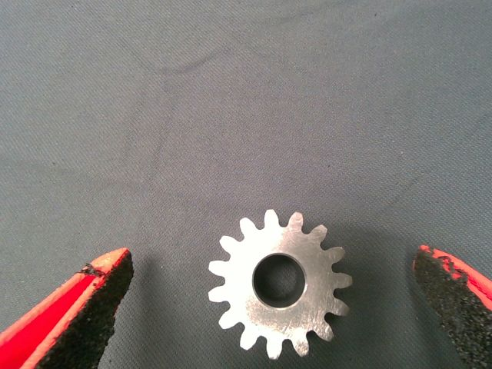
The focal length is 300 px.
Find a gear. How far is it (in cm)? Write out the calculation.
Position in the image: (279, 324)
Endpoints: (225, 283), (348, 286)
Size in the image = √((348 - 225)² + (286 - 283)²) = 123 px
Actual size ≈ 3.8 cm
Depth = focal length · actual size / size in the image = 300 · 3.8 / 123 = 9.3 cm
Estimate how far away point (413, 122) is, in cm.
12.0
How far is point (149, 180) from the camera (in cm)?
11.9
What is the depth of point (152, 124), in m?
0.12
